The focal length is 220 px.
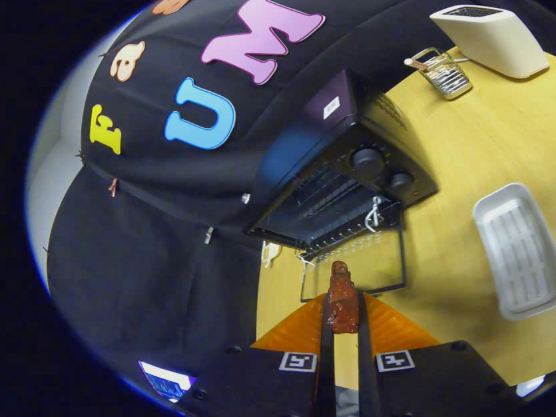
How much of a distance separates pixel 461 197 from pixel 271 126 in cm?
68.3

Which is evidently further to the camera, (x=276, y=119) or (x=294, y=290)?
(x=276, y=119)

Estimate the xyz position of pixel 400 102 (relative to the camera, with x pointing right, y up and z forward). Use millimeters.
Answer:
(293, 321, 435)

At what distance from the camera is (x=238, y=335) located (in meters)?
0.902

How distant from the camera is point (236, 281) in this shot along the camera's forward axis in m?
1.047

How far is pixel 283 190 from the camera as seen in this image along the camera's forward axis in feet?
0.967

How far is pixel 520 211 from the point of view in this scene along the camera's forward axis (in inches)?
5.02

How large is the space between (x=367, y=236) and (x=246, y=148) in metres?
0.651

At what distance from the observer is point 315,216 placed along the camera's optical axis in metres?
0.505

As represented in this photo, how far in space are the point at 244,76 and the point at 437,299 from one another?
82.2 centimetres

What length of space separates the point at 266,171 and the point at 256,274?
2.702 ft

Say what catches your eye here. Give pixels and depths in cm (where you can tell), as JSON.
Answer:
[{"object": "yellow wooden table", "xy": [509, 146], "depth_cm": 15.7}, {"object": "grey ribbed tray", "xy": [519, 252], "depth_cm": 11.6}, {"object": "black toaster oven", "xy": [343, 179]}, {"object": "small wire basket", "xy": [445, 74]}, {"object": "white toaster", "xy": [491, 38]}]

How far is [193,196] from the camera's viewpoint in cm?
109.5

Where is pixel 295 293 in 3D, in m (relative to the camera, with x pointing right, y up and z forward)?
(0.033, -0.252, 0.530)

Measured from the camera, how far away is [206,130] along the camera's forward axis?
798mm

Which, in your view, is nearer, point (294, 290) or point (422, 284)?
point (422, 284)

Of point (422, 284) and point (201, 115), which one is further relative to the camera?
point (201, 115)

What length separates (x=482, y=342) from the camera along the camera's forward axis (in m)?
0.112
